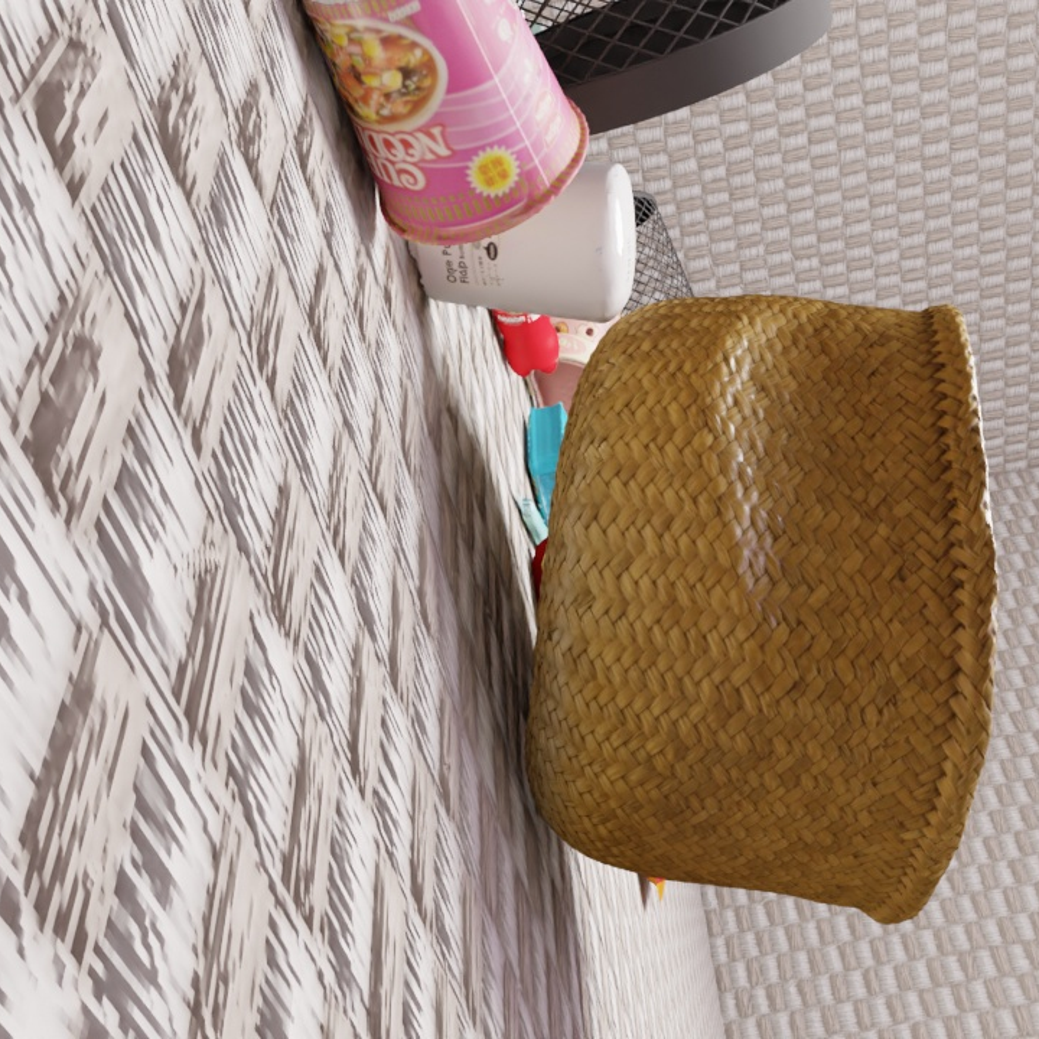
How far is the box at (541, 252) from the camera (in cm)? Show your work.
Endpoints: (423, 291), (634, 197)
True span ≈ 11.9 cm
Span in the image = √((634 − 423)² + (291 − 197)²) = 231 px
Focal length ≈ 1320 px
Distance = focal length × true span ÷ span in the image = 1320 × 11.9 ÷ 231 = 68.0 cm
